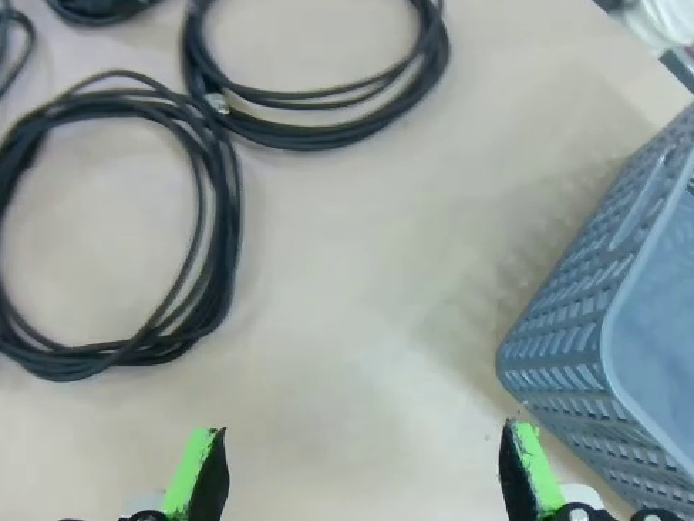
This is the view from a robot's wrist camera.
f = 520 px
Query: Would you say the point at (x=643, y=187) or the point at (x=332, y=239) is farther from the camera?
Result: The point at (x=332, y=239) is deeper.
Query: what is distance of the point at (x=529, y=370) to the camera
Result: I'd estimate 224 mm.
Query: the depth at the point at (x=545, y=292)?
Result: I'd estimate 267 mm.
